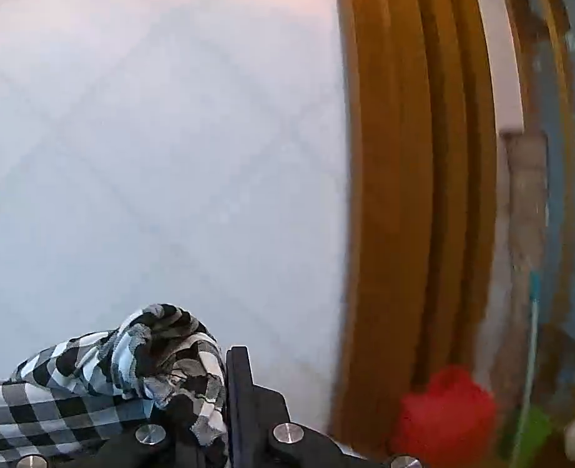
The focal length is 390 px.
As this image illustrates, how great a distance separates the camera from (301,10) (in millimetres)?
888

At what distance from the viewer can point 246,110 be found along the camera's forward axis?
875 mm

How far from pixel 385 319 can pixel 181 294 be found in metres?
0.527

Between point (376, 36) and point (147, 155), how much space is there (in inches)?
25.41

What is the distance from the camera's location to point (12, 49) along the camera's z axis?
645 millimetres

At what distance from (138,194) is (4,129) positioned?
36.3cm

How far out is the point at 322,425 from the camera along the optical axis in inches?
42.48

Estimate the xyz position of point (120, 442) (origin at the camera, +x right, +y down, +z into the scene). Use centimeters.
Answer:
(-3.7, 4.8, 7.3)

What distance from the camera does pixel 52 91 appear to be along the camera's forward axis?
0.703 meters

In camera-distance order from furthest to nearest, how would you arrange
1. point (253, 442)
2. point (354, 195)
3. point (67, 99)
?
point (354, 195)
point (67, 99)
point (253, 442)

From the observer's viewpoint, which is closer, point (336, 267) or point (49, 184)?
point (49, 184)

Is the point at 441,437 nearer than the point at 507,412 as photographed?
Yes

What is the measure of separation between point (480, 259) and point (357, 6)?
30.57 inches

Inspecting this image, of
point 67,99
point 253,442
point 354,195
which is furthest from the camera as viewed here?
point 354,195

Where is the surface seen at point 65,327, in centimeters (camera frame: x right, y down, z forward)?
(-53.4, 22.6, 80.4)

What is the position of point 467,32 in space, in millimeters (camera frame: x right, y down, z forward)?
(584, -621, 989)

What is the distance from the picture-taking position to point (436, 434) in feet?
2.945

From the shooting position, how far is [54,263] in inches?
30.43

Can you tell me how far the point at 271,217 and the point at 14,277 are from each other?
0.647m

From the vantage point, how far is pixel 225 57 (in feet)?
2.750

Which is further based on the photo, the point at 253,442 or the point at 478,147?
the point at 478,147

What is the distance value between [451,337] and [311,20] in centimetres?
95.6

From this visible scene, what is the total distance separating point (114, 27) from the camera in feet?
2.396
